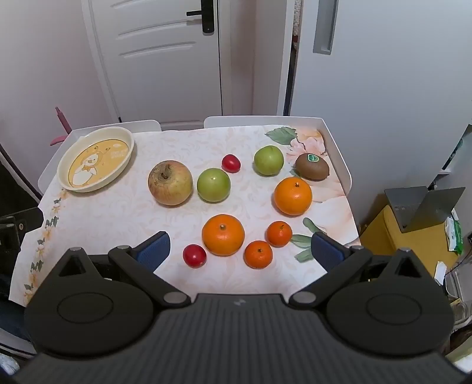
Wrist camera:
### Looking at the small red fruit at (230, 163), how wide is it? Measure in m.
roughly 0.034 m

### What's the kiwi at (310, 165)'s width? Measure in m.
0.045 m, roughly.

### What depth would a depth sensor at the camera report for the large yellowish apple at (169, 180)? Measure in m.
Around 0.318 m.

### How long is the kiwi at (310, 165) in reality? Measure in m.
0.065 m.

### the small red fruit at (230, 163) or the cream bowl at (120, 133) nearer to camera
The small red fruit, I think.

